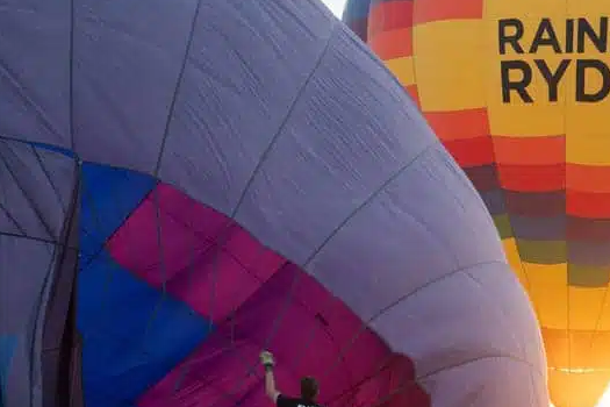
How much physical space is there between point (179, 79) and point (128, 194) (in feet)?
2.10

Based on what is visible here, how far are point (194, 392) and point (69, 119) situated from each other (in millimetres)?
2199

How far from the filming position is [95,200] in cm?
645

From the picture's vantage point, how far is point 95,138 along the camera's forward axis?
247 inches

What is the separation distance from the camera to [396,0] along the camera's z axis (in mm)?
17447

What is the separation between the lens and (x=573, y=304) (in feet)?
55.8

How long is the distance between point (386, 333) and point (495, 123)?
1014cm

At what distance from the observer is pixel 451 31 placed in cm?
1669

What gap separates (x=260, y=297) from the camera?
711 cm

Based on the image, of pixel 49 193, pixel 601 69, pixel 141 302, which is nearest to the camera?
pixel 49 193

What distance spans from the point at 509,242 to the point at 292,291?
10342 mm

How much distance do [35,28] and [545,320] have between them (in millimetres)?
11976

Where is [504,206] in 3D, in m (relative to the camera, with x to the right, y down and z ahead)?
(2.60, 0.04, 16.69)

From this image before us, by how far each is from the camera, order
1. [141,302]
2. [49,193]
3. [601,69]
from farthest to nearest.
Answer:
[601,69] → [141,302] → [49,193]

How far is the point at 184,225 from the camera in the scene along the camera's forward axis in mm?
6789

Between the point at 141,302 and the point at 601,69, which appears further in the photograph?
the point at 601,69

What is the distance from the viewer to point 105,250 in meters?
6.85

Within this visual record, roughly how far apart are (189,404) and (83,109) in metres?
2.27

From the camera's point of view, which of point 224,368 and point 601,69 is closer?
point 224,368

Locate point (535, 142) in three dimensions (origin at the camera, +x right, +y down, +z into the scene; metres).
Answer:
(2.94, -0.78, 16.43)

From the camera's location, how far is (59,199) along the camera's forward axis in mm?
6146

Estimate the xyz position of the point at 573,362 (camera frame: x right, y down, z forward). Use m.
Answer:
(3.70, 2.18, 17.61)
